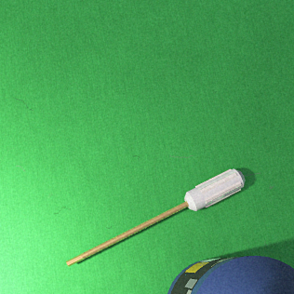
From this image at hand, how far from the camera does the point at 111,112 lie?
31.4cm

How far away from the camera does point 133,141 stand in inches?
12.21

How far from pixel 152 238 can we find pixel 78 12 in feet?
0.555

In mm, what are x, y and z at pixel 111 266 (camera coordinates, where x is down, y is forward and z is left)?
(76, 288, 23)

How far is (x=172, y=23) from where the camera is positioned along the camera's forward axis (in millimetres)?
335

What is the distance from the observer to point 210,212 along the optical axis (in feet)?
0.989

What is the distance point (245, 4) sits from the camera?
34.4 cm

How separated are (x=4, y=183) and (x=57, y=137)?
4.5cm

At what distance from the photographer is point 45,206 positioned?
0.967ft

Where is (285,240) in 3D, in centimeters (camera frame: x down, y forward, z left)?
(6.2, 30.0, -9.2)

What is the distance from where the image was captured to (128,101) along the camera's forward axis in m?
0.317

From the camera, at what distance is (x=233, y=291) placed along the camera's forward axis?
0.186m
